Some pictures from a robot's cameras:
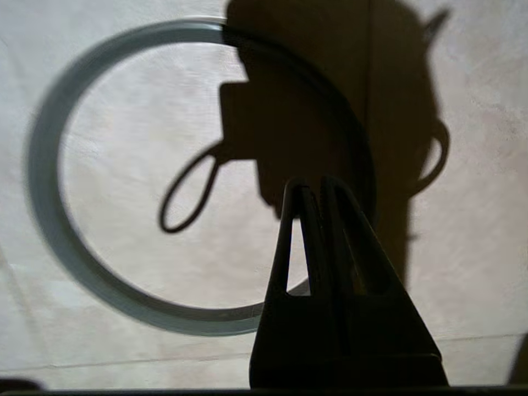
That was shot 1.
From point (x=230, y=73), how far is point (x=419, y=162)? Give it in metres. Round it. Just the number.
0.16
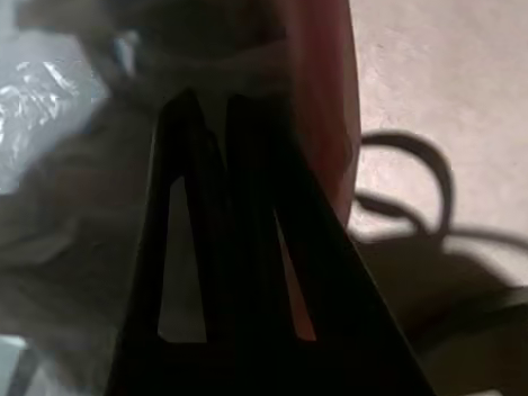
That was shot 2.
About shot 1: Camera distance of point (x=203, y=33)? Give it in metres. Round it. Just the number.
0.24
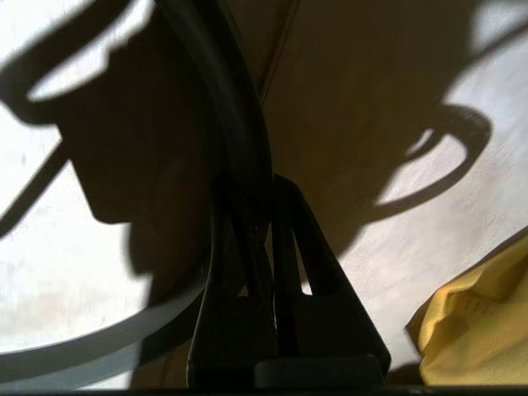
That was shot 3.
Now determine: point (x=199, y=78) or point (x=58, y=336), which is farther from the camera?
point (x=58, y=336)
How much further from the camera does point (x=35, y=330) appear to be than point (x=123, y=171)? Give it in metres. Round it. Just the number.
0.05
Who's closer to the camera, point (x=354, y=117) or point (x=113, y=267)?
point (x=354, y=117)
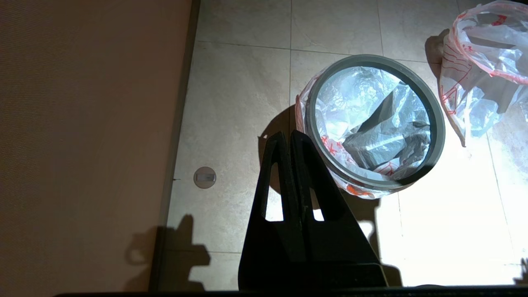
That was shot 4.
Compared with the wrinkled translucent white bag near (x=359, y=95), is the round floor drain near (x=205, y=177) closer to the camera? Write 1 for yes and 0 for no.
0
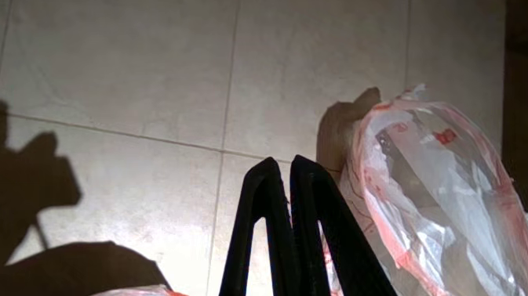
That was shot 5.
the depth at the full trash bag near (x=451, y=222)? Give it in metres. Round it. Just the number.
0.62
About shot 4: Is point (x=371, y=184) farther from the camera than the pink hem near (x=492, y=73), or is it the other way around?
pink hem near (x=492, y=73)
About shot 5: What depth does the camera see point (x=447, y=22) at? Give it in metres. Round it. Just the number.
0.97
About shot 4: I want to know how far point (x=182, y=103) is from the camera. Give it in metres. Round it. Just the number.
0.76
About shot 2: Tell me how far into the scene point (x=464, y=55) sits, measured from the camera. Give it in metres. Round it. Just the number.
0.40
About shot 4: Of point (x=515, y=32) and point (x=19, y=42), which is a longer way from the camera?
point (x=515, y=32)
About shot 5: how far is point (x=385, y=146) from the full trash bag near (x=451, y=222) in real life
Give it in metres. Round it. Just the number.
0.14
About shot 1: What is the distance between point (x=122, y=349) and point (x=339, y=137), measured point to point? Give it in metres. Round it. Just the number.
0.30
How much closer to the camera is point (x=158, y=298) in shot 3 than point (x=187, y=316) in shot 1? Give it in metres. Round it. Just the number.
0.17
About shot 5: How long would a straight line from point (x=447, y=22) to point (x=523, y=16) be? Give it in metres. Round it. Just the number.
0.19
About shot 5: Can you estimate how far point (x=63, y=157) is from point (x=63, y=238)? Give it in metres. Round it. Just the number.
0.11
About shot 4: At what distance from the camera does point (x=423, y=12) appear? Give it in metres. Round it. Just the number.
0.96
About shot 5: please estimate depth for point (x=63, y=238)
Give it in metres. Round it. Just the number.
0.64
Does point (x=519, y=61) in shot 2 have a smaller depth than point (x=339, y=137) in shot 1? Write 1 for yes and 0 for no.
0
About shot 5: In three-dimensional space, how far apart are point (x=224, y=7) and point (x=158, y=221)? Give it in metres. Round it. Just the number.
0.35
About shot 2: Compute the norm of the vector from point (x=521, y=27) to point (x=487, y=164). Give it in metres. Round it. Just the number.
0.07
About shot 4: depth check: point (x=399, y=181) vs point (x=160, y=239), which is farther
point (x=160, y=239)
